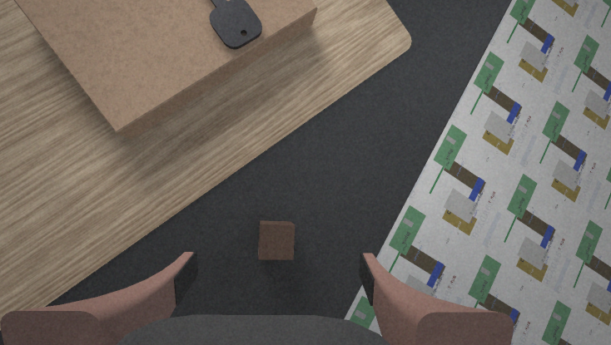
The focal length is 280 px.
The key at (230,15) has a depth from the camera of 17 centimeters.
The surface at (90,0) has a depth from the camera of 16 centimeters.
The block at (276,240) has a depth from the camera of 17 centimeters.
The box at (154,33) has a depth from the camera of 17 centimeters.
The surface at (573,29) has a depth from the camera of 111 centimeters.
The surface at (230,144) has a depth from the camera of 19 centimeters.
